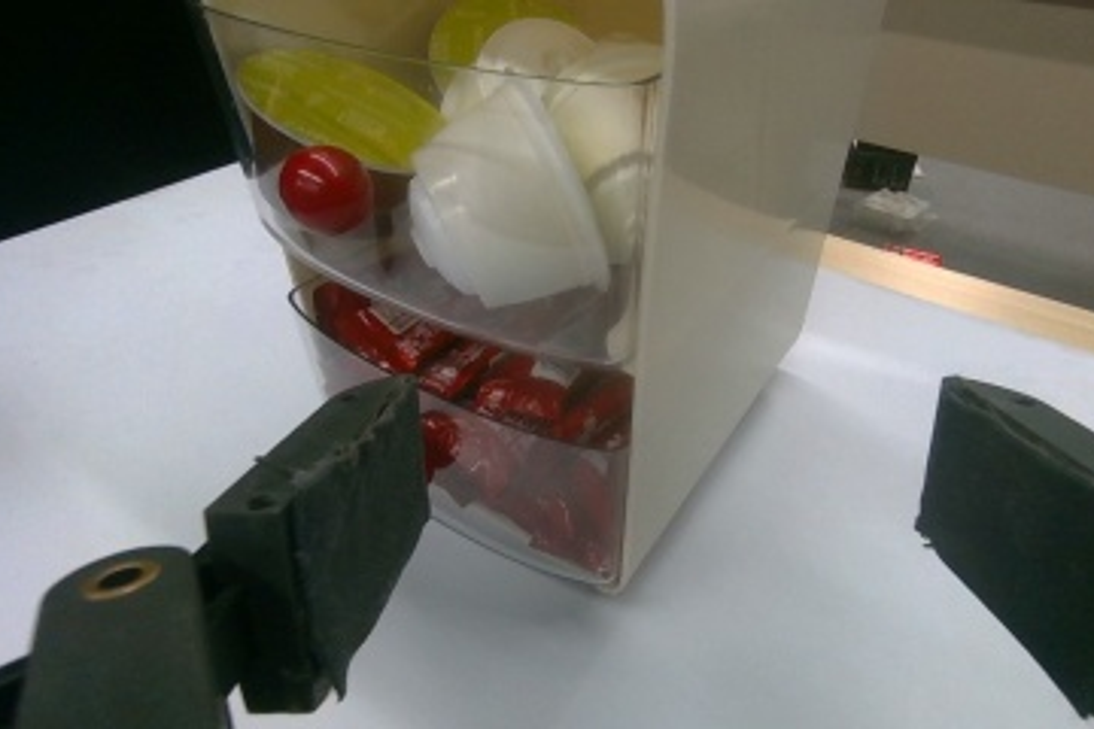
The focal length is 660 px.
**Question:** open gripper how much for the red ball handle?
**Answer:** ~17 mm

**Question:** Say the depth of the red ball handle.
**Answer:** ~125 mm

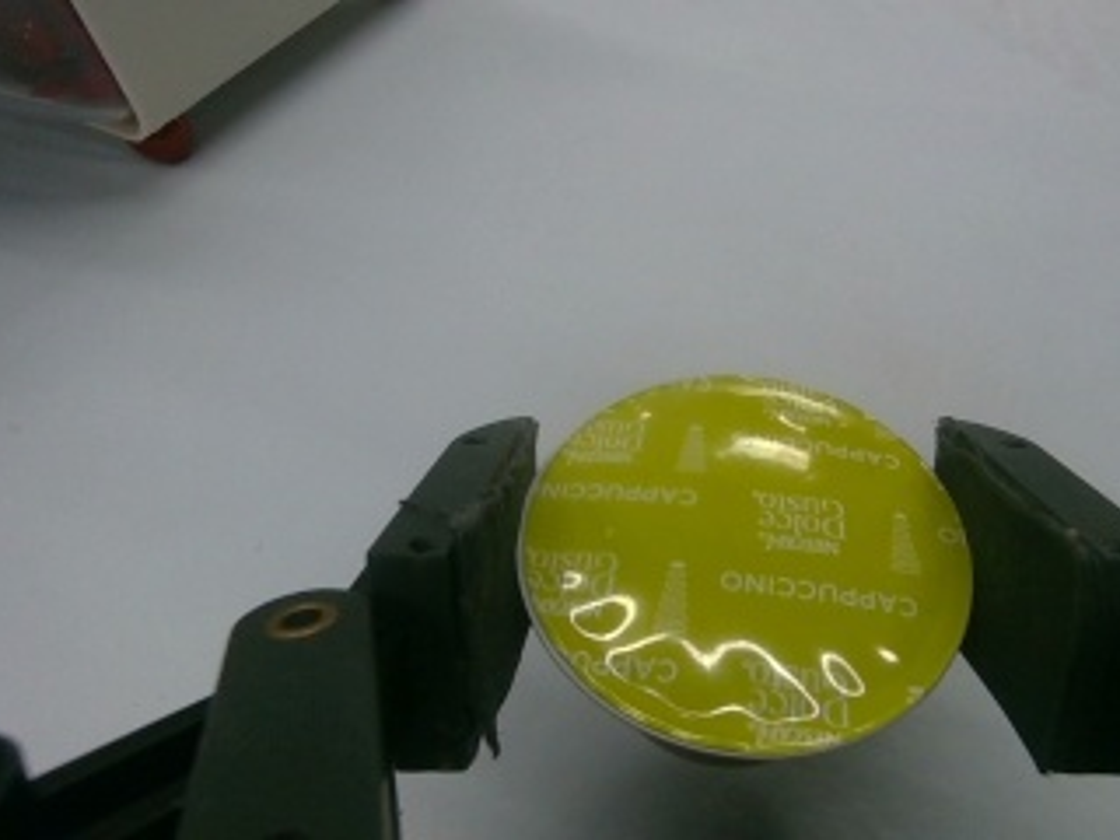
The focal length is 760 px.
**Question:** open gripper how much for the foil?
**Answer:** ~51 mm

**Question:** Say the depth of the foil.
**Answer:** ~85 mm

